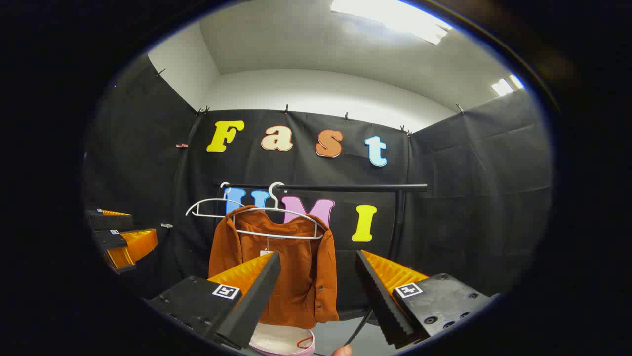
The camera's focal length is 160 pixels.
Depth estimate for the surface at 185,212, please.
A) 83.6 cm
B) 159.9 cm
A)

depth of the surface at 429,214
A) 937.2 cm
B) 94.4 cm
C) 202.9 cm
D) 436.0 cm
B)

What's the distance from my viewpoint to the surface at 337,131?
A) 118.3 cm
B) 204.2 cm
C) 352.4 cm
A)

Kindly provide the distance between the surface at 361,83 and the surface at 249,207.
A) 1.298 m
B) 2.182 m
B)

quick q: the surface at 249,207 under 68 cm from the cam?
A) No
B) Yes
B)

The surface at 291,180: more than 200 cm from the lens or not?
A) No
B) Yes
A)

